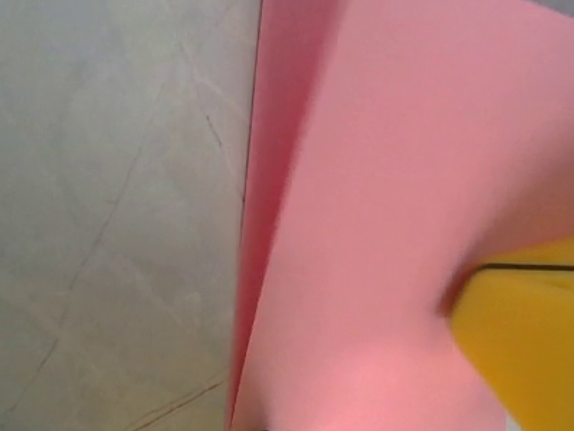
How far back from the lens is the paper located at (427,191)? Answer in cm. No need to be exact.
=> 10
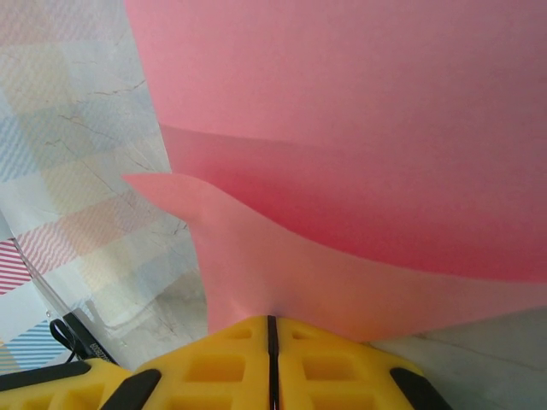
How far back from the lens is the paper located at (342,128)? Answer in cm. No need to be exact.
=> 5
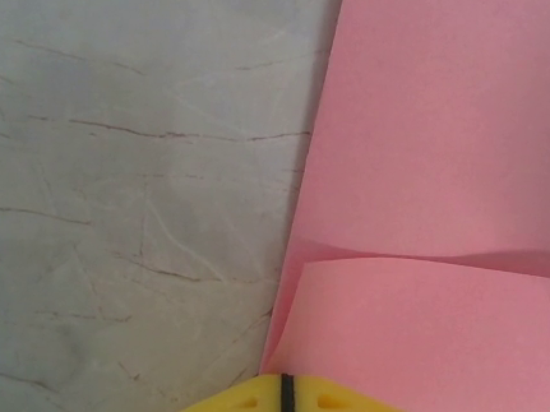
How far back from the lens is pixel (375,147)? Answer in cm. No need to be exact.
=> 9
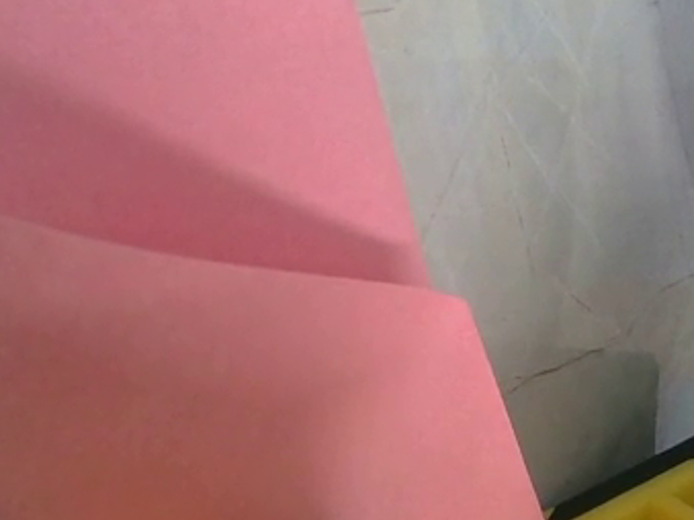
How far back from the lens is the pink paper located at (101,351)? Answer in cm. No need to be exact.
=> 7
